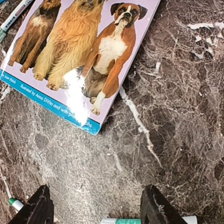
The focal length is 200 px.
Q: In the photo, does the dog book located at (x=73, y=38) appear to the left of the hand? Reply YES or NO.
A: YES.
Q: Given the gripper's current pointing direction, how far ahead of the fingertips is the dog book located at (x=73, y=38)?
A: Around 14.1cm forward.
